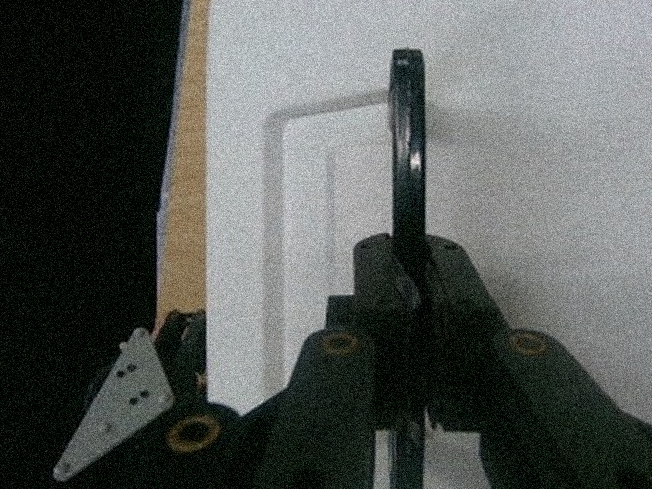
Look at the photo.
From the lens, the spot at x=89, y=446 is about 27 cm away.
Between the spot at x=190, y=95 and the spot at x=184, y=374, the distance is 28 cm.
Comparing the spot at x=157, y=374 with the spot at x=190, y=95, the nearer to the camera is the spot at x=157, y=374.
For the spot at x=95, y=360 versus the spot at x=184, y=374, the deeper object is the spot at x=95, y=360.
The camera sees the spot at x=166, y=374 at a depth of 30 cm.
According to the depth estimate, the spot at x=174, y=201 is 49 cm from the camera.
